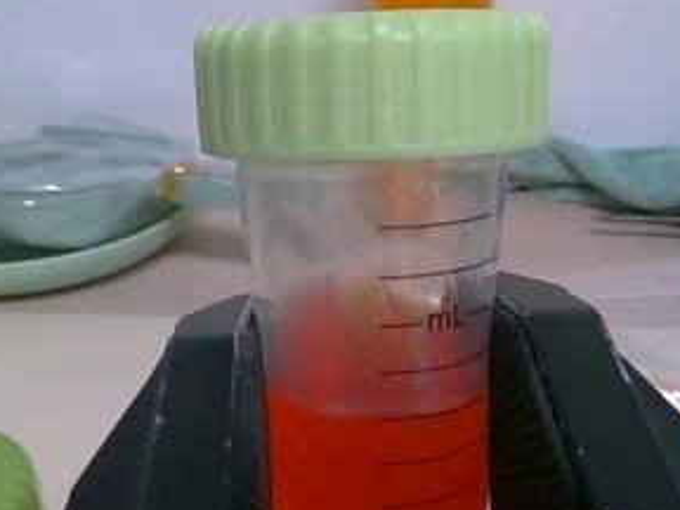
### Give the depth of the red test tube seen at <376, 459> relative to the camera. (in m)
0.089 m, roughly.

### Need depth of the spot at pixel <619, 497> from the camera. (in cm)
The camera is 6.7 cm from the spot at pixel <619, 497>.

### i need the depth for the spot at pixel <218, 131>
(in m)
0.084 m or so.

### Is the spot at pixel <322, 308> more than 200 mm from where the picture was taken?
No.

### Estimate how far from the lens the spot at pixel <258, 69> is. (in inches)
It's roughly 3.1 in from the lens.

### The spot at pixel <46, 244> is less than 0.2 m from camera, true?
No.

